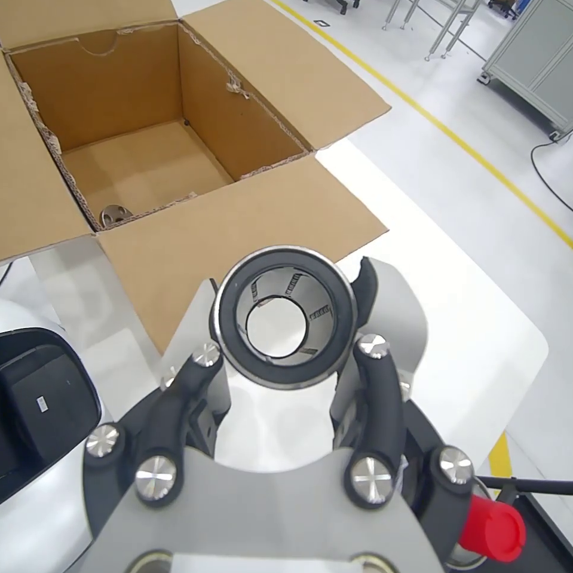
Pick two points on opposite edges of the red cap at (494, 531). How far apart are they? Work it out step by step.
Real size: about 3.3 cm
Endpoints: (487, 557), (504, 503)
Size in pixels = sqrt((504 - 487)^2 + (557 - 503)^2) = 57 px
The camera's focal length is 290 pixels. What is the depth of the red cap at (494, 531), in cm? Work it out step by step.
Distance from the camera = focal length * real size / size in pixels = 290 * 3.3 / 57 = 16.8 cm
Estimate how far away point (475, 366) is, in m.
0.42
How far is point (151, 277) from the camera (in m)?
0.22
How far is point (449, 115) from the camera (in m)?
2.07
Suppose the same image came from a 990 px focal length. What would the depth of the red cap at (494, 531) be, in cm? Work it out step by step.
Distance from the camera = focal length * real size / size in pixels = 990 * 3.3 / 57 = 57.3 cm
